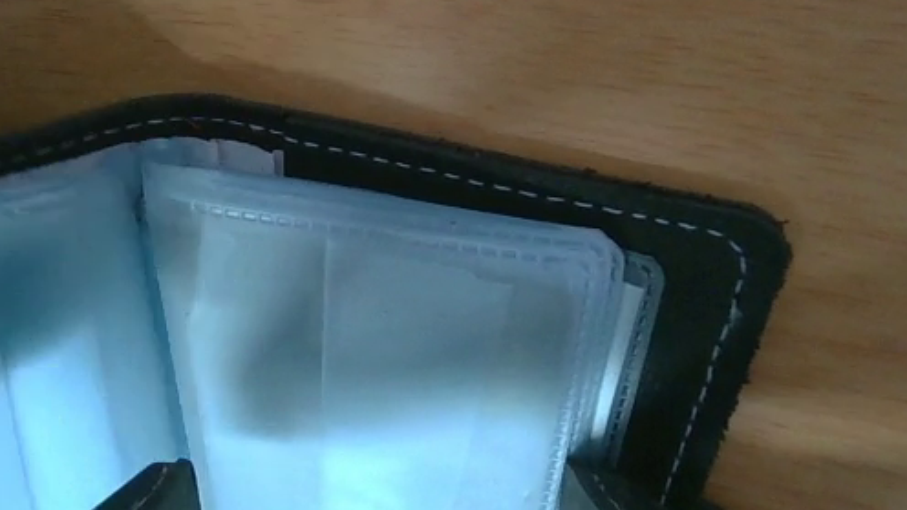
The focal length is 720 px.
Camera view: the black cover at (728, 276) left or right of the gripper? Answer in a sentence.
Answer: In the photo, the black cover at (728, 276) is found to the right of the gripper.
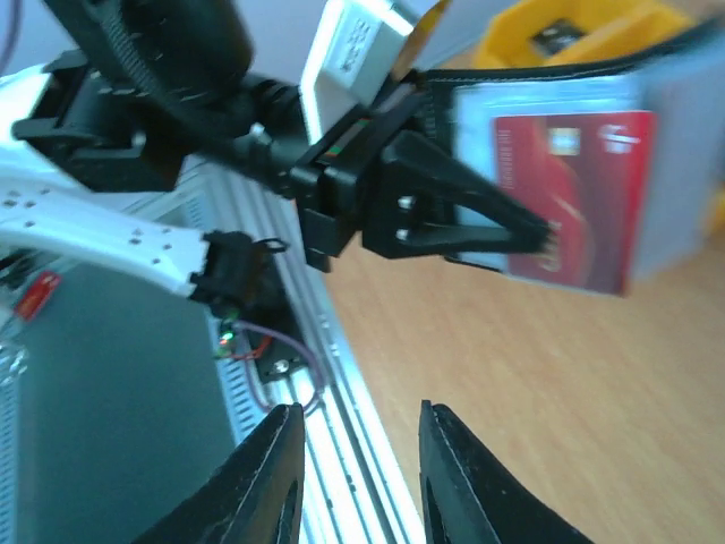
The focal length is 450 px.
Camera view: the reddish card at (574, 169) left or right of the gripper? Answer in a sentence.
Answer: In the photo, the reddish card at (574, 169) is found to the right of the gripper.
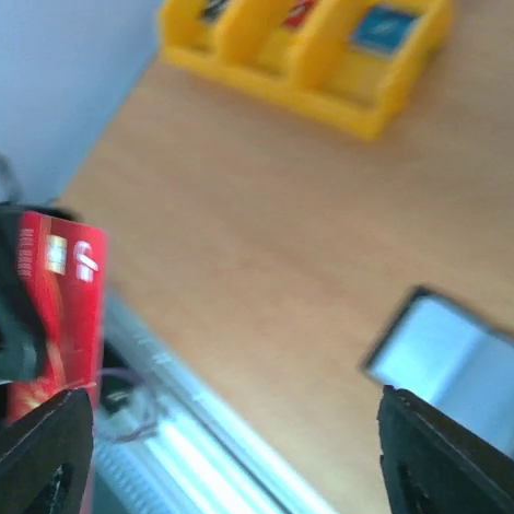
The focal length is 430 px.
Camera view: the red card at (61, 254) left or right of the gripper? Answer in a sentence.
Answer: In the photo, the red card at (61, 254) is found to the left of the gripper.
